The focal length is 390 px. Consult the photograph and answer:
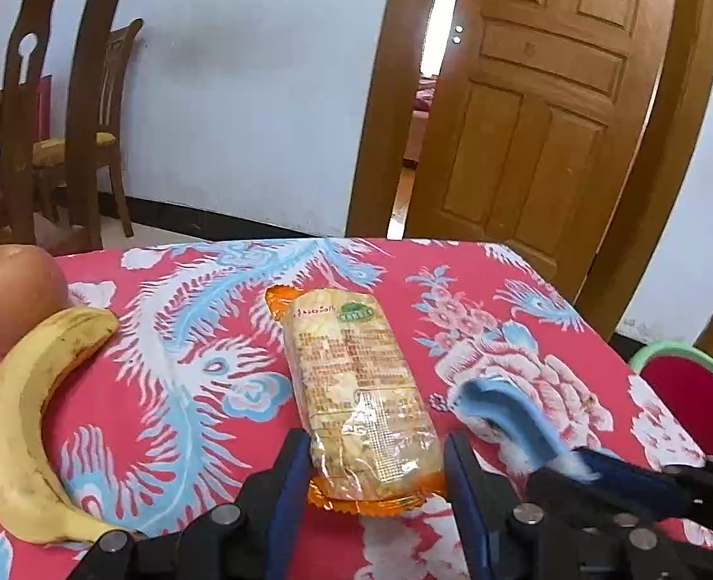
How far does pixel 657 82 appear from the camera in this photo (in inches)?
34.35

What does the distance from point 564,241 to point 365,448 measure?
1.44 m

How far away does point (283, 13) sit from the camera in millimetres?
1007

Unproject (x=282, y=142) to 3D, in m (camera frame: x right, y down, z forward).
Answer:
(-0.250, -0.494, 1.236)

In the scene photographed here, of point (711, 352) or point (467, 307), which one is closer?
point (467, 307)

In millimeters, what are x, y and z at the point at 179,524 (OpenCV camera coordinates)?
(-72, 89, 123)

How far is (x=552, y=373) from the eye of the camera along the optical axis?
0.24 m

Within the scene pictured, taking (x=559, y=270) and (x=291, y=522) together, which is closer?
(x=291, y=522)

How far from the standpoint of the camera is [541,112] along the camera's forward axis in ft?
3.90

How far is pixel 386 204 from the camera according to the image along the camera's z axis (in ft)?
4.43

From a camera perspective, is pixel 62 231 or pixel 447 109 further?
pixel 447 109

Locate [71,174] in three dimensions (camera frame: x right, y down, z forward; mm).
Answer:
(-382, -168, 409)

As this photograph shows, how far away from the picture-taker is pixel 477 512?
0.07 meters

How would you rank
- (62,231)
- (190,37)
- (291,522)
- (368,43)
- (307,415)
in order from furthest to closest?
1. (190,37)
2. (368,43)
3. (62,231)
4. (307,415)
5. (291,522)

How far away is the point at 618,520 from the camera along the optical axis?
0.08m

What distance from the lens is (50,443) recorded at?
13.6 centimetres

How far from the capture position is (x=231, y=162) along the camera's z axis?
1324 mm

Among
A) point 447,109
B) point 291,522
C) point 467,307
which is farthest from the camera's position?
point 447,109

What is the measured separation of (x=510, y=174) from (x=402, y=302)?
50.20 inches

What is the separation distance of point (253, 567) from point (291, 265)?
0.26 metres

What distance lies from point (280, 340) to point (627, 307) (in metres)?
1.25

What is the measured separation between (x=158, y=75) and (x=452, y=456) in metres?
1.64

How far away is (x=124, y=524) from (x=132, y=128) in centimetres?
169.6
